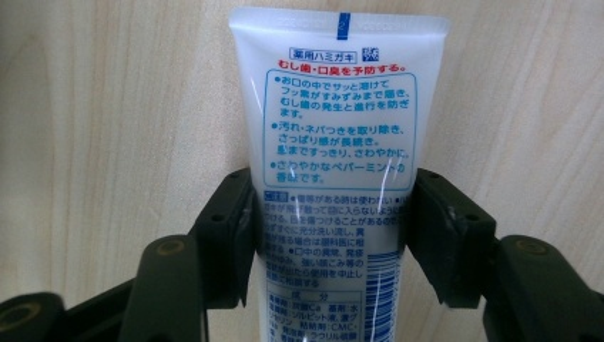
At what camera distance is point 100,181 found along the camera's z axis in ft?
0.355

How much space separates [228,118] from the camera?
104 millimetres

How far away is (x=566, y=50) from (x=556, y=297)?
9.1cm

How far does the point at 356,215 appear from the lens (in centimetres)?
7.3

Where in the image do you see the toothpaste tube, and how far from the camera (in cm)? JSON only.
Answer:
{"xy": [335, 150], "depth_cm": 7.5}

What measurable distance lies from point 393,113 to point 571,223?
0.303ft

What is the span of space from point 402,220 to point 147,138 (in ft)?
0.282

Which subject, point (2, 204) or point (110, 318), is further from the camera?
point (2, 204)

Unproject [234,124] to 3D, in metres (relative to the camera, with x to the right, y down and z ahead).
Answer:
(-0.023, -0.016, 0.105)

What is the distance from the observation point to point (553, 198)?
0.114m

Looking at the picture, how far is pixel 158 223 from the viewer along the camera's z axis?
112 mm

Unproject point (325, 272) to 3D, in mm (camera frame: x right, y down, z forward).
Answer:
(5, 24, 73)

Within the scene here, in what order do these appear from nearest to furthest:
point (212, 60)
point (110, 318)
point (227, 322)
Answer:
point (110, 318), point (212, 60), point (227, 322)

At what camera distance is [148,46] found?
0.098m

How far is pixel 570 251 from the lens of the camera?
0.120 m

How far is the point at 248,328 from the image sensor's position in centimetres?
12.4

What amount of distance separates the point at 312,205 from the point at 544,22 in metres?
0.099

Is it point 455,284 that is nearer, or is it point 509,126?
point 455,284
